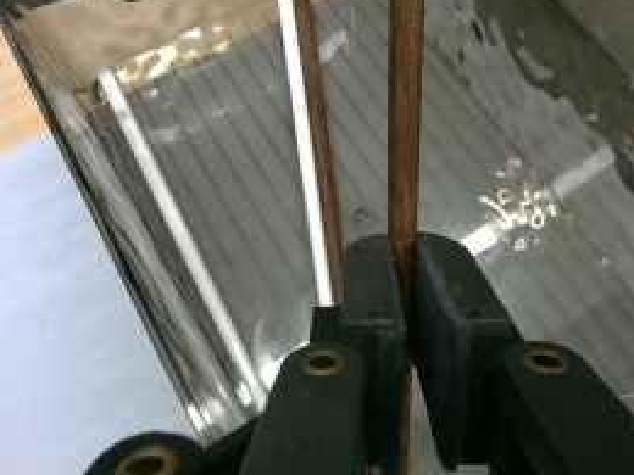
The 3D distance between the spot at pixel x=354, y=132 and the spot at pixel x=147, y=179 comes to 9.1 centimeters.
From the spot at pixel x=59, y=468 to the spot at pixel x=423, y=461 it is 13.1 centimeters.
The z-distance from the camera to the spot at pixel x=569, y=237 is 20.7 centimeters.
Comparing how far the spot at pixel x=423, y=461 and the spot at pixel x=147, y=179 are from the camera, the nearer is the spot at pixel x=423, y=461.
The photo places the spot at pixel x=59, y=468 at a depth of 19.7 centimeters.
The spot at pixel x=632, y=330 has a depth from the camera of 19.3 centimeters.
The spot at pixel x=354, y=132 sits 23.3 centimeters from the camera.
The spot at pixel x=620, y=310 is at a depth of 19.6 centimeters.
